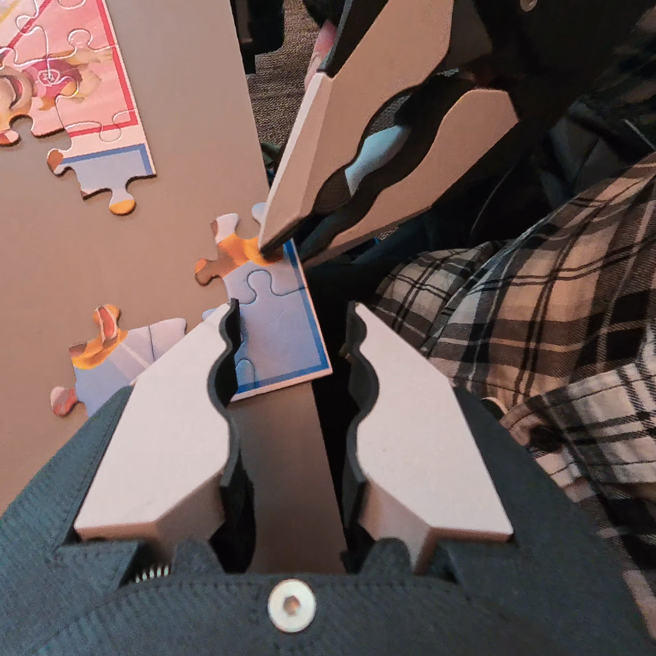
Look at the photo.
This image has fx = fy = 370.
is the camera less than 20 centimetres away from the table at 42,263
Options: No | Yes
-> Yes
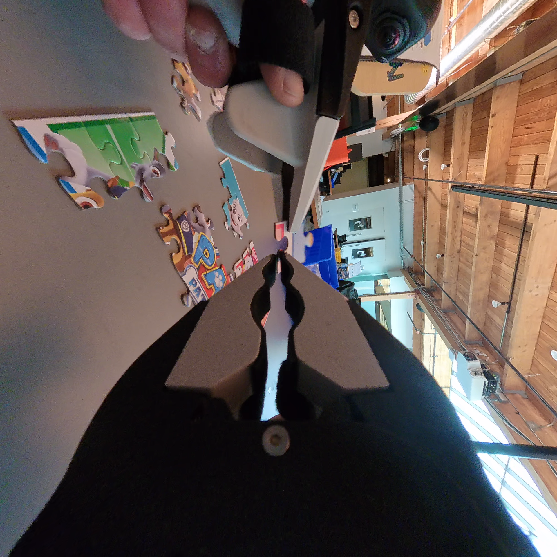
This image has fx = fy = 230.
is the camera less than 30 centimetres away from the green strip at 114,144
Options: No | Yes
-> Yes
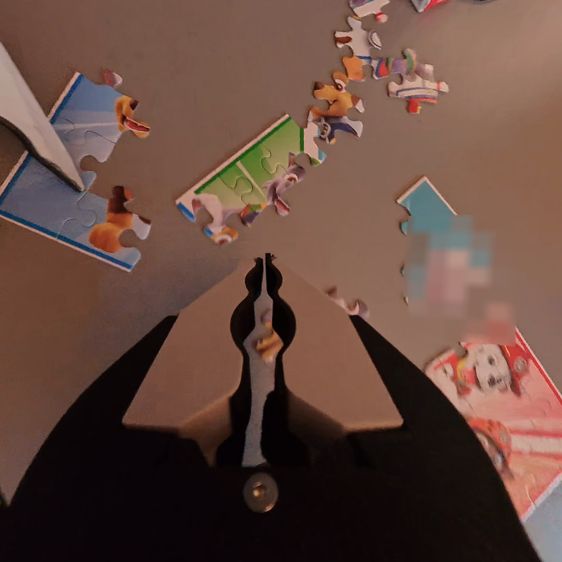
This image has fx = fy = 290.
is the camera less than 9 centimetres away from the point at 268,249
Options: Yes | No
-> No
